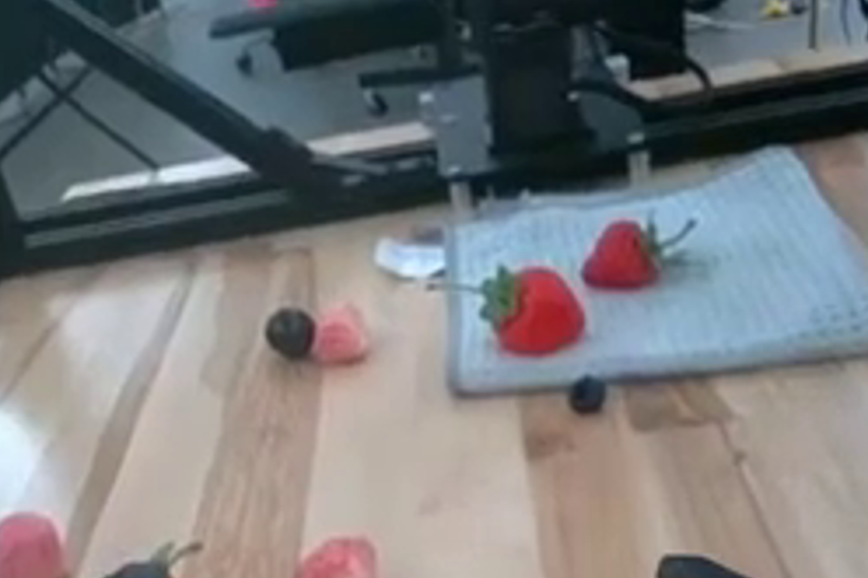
If I tell a helper to swap the dark berry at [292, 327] with the small red strawberry at [533, 310], in which direction would they carry the dark berry across the image, right or left? right
Suppose the image is rotated so its left edge becomes the top edge. Would the dark berry be above or below the small red strawberry at [533, 310]? above
